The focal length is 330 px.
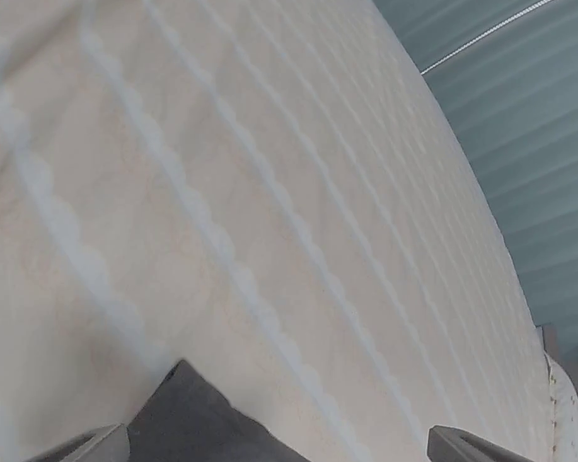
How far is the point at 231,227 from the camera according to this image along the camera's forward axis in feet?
0.72

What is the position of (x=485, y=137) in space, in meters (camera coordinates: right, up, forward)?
(0.794, 0.398, 1.215)

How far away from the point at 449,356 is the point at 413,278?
12.4cm

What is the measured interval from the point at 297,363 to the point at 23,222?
0.610 feet

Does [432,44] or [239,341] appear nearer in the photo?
[239,341]

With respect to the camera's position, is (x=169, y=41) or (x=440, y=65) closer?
(x=169, y=41)

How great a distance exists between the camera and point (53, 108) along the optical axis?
15.8cm

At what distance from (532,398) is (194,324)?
3.377 feet

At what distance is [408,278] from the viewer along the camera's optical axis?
1.229 ft

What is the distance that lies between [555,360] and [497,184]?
82.3cm

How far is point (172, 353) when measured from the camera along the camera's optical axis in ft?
0.52

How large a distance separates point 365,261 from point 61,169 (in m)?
0.27

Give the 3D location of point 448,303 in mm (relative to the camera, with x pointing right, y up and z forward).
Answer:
(234, -101, 443)

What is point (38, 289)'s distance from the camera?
0.410 ft

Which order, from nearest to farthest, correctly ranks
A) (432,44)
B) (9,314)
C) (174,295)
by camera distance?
1. (9,314)
2. (174,295)
3. (432,44)

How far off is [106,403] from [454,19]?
150.0cm

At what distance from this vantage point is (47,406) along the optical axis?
108mm

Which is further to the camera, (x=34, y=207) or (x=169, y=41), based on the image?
(x=169, y=41)

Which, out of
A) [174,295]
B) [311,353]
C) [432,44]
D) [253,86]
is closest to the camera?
[174,295]

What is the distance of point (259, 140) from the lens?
0.27 metres

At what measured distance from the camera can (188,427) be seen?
142mm

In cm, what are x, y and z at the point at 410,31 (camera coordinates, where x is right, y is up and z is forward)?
(48.5, 81.2, 118.9)

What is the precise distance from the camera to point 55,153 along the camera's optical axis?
0.15 meters
